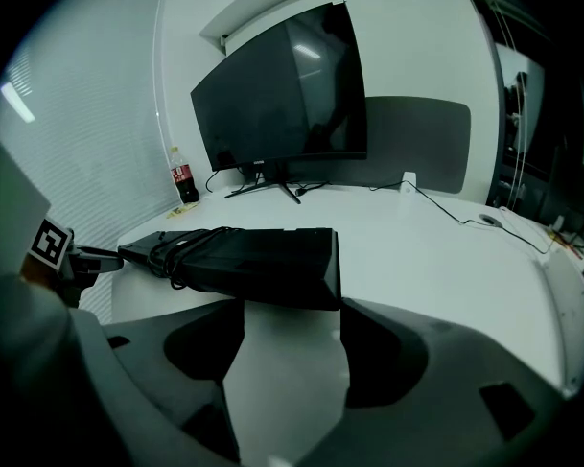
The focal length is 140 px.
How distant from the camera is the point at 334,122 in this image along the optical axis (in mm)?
257

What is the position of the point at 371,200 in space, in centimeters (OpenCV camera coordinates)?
(19.3, -7.9, 32.3)

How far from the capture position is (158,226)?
39.3 cm

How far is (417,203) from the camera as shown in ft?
0.932

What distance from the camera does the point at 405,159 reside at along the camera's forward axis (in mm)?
303

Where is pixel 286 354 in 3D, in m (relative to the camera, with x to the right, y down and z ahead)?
(-0.005, 0.101, 0.102)

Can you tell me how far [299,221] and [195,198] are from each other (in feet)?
1.783

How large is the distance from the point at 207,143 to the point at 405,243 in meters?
0.723

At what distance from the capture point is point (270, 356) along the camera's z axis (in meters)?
0.101

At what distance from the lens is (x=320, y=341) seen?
10.7 cm

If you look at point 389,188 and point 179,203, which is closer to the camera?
point 389,188

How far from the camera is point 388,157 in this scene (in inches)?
12.83

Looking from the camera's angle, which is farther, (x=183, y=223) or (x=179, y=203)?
(x=179, y=203)

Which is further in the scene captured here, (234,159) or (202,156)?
(202,156)

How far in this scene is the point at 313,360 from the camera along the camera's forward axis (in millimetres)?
95

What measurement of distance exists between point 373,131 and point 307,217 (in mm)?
301

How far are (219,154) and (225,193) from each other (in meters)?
0.164
